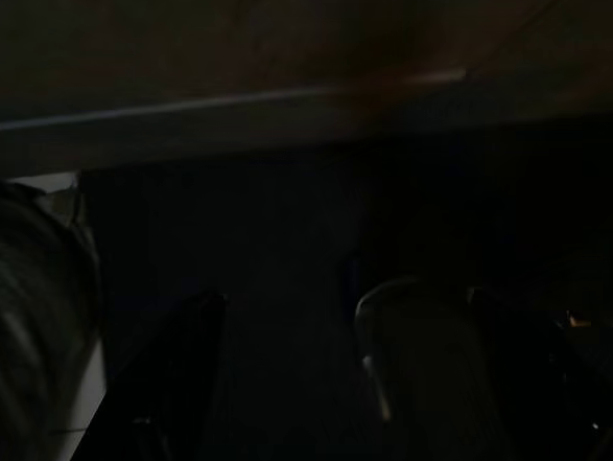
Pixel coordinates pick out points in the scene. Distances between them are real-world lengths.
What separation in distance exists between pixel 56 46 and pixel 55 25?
0.070 ft

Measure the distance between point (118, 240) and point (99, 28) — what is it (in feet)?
1.914

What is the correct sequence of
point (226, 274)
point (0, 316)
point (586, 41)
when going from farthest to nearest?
point (226, 274), point (0, 316), point (586, 41)

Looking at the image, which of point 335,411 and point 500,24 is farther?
point 335,411

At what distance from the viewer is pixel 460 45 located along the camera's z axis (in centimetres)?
23.5

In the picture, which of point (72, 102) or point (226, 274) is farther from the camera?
point (226, 274)

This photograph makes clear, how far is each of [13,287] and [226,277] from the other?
0.287m

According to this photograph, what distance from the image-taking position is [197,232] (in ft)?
2.294

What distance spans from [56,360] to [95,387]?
13.4cm

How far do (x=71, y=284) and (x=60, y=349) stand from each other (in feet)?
0.311

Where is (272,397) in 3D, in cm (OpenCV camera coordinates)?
(-5.6, 27.4, 70.4)

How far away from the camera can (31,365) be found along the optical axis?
1.914 feet

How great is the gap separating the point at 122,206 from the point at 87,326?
0.651 ft

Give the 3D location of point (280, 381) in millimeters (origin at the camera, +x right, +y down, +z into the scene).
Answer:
(-42, 246, 702)

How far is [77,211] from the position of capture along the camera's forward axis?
72.1 centimetres

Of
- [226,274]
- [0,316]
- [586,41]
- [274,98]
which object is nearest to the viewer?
[586,41]

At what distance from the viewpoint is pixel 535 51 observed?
256 millimetres

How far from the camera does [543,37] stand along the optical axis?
0.767 feet

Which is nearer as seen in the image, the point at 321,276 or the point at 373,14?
the point at 373,14

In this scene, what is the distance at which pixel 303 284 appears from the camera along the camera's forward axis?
690mm

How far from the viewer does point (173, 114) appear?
1.072 ft

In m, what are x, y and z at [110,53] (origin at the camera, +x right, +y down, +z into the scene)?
(-0.097, -0.088, 0.212)

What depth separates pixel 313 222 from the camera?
2.240ft
